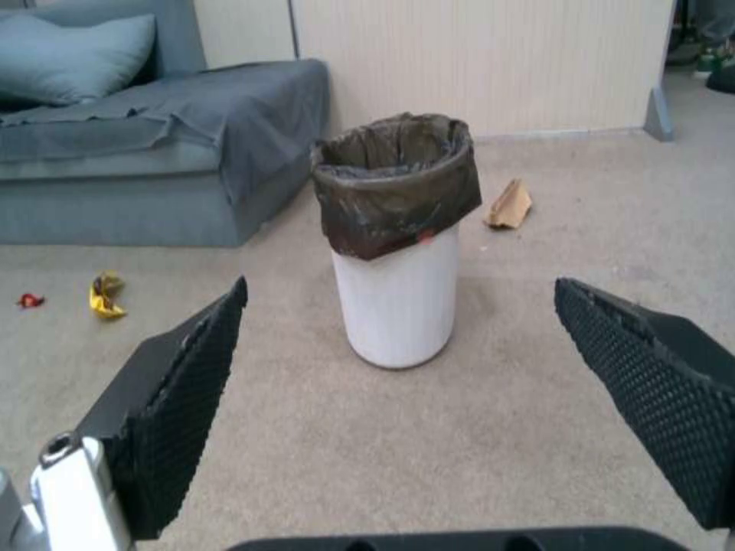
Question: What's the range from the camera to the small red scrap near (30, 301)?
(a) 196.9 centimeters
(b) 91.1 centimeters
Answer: (b)

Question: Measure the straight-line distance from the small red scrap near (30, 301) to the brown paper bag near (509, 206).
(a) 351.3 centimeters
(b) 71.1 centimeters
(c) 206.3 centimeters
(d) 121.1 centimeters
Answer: (d)

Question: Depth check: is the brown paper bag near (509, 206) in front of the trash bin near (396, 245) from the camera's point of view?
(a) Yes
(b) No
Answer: (b)

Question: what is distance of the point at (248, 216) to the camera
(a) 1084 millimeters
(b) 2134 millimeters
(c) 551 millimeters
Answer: (a)

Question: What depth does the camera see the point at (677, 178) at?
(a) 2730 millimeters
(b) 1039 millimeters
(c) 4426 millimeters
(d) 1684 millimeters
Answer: (b)

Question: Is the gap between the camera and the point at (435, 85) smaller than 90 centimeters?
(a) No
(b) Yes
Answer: (a)

